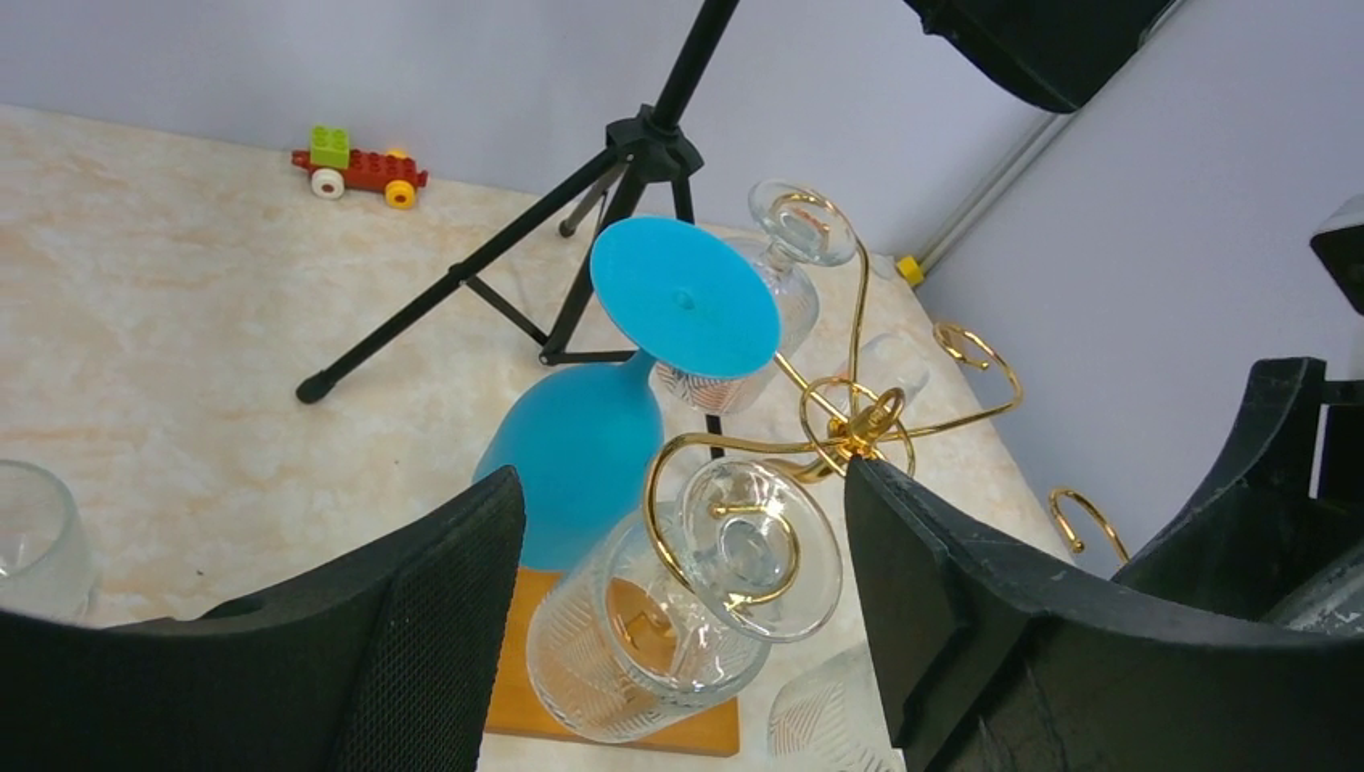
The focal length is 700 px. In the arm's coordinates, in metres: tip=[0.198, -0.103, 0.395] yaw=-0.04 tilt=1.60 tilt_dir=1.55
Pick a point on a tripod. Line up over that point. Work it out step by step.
Tripod: at (650, 156)
Spot straight below the gripper: below the picture
Error right in the picture ≈ 0.018 m
Error up in the picture ≈ 0.325 m
Picture right, in the arm's axes = (cos(yaw), sin(yaw)) = (cos(-0.04), sin(-0.04)) = (0.999, -0.040)
Picture up, in the arm's axes = (-sin(yaw), cos(yaw)) = (0.040, 0.999)
Move = error right × picture right + error up × picture up = 0.018 × (0.999, -0.040) + 0.325 × (0.040, 0.999) = (0.031, 0.324) m
Target = tip + move = (0.198, -0.103) + (0.031, 0.324) = (0.229, 0.221) m
Length of the move = √(0.031² + 0.324²) = 0.325 m
Lined up before moving (within 0.02 m)? 0.325 ≥ 0.02, so no
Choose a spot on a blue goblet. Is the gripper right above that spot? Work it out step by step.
Blue goblet: at (684, 296)
Spot straight below the gripper: below the picture
Error right in the picture ≈ 0.014 m
Error up in the picture ≈ 0.108 m
Picture right, in the arm's axes = (cos(yaw), sin(yaw)) = (cos(-0.04), sin(-0.04)) = (0.999, -0.040)
Picture up, in the arm's axes = (-sin(yaw), cos(yaw)) = (0.040, 0.999)
Move = error right × picture right + error up × picture up = 0.014 × (0.999, -0.040) + 0.108 × (0.040, 0.999) = (0.018, 0.107) m
Target = tip + move = (0.198, -0.103) + (0.018, 0.107) = (0.216, 0.004) m
Length of the move = √(0.018² + 0.107²) = 0.109 m
Lined up (within 0.02 m)? 0.109 ≥ 0.02, so no
